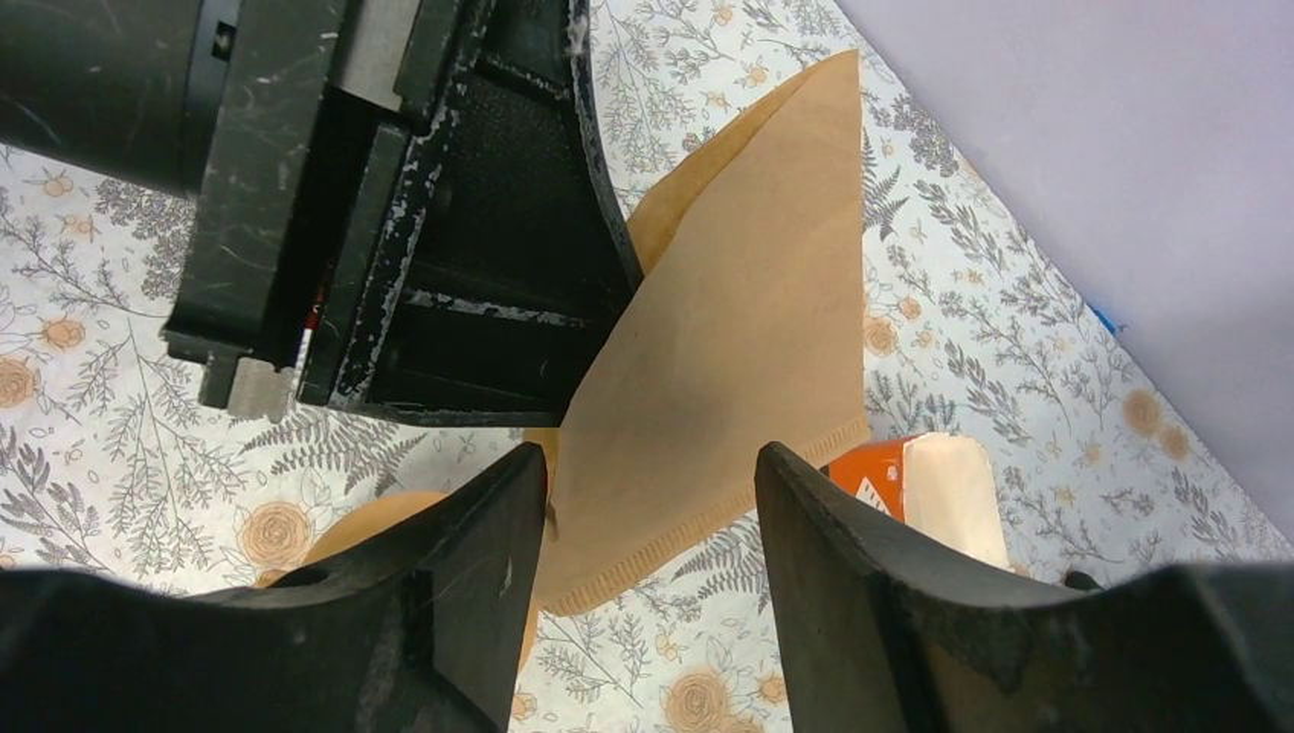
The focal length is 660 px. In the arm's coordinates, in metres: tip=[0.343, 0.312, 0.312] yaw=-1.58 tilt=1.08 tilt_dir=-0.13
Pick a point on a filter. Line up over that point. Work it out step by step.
Filter: pixel (748, 306)
Where the gripper would land: (642, 457)
Gap right in the image: about 0.020 m
Gap up in the image: about 0.033 m
Image right, in the arm's axes = (cos(yaw), sin(yaw)) = (cos(-1.58), sin(-1.58)) = (-0.009, -1.000)
Image up, in the arm's axes = (-sin(yaw), cos(yaw)) = (1.000, -0.009)
Move = gap right * image right + gap up * image up = 0.020 * (-0.009, -1.000) + 0.033 * (1.000, -0.009) = (0.033, -0.020) m
Goal = tip + move = (0.343, 0.312) + (0.033, -0.020) = (0.376, 0.292) m
Length of the move = sqrt(0.033^2 + (-0.020)^2) = 0.039 m
Lined up before moving (within 0.02 m)? 0.039 >= 0.02, so no
